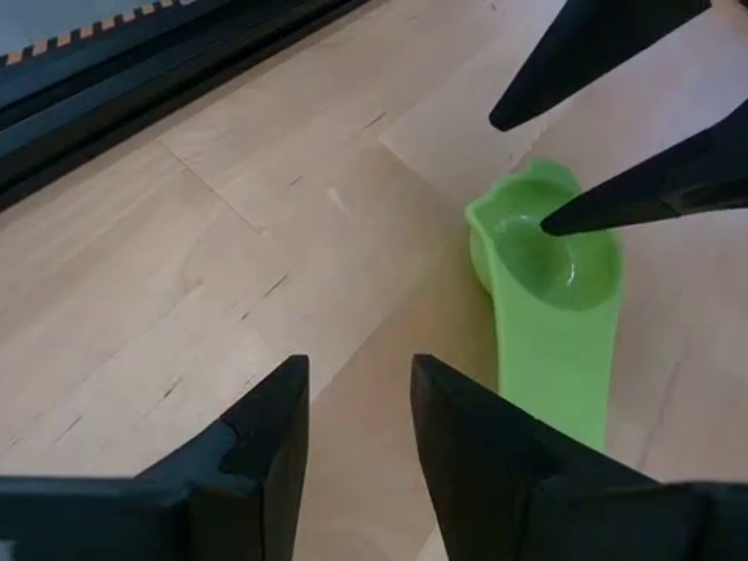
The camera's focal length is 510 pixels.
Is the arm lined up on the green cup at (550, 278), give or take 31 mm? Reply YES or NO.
NO

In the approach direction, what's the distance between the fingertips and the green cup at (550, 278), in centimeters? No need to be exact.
7

